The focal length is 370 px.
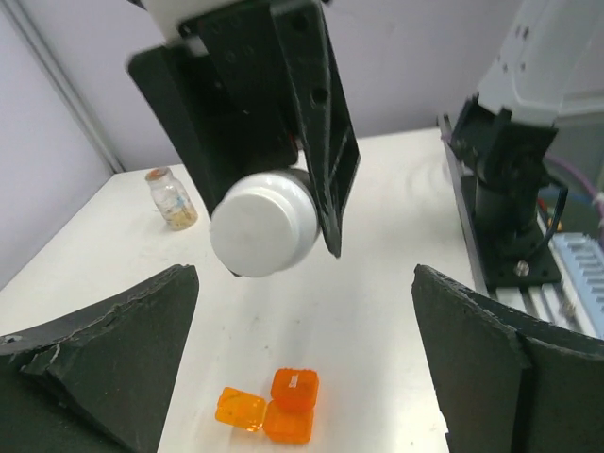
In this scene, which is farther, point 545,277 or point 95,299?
point 95,299

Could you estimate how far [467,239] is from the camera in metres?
0.434

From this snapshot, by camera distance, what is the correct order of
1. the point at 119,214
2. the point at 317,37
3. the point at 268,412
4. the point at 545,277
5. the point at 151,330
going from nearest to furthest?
the point at 151,330 < the point at 317,37 < the point at 268,412 < the point at 545,277 < the point at 119,214

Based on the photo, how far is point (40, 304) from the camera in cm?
53.9

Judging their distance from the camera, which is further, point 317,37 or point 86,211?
point 86,211

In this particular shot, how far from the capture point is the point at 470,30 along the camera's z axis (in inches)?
22.91

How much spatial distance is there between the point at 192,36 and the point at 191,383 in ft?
1.063

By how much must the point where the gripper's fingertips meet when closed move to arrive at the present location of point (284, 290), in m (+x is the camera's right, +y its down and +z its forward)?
(-0.022, 0.054, 0.295)

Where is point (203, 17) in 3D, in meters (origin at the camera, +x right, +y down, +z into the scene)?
(-0.048, -0.104, 0.179)

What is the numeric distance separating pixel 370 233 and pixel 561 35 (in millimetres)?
274

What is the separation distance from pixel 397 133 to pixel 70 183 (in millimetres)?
661

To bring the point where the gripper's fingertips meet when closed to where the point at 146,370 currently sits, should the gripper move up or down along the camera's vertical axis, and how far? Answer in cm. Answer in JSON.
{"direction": "down", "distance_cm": 2.2}

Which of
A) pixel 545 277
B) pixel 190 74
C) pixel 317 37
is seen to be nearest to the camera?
pixel 317 37

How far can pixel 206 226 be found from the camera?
58.6 centimetres

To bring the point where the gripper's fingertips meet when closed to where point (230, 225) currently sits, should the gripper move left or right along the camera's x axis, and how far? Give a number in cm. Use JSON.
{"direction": "left", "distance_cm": 3.2}

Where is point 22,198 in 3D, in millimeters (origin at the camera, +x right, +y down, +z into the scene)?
(-506, -57, 660)

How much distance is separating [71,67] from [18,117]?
148mm

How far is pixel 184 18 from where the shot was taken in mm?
179

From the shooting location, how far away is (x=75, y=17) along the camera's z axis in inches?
26.28

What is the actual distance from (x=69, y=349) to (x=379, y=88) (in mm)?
679

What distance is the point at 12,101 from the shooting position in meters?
0.660

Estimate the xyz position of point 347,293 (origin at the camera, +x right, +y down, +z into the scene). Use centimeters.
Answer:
(5.1, 7.1, 41.6)

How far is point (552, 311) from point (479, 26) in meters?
0.462

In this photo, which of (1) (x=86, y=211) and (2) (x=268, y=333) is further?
(1) (x=86, y=211)

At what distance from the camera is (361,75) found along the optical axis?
2.140 feet

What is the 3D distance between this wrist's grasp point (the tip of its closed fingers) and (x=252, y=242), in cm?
2.9

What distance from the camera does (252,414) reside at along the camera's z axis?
30.5cm
